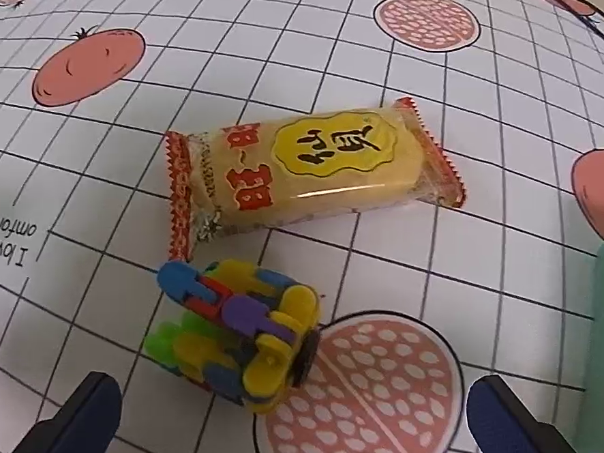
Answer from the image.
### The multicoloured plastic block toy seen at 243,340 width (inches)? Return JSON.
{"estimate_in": 1.7}

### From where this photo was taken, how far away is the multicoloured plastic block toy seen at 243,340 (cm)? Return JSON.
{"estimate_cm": 10.6}

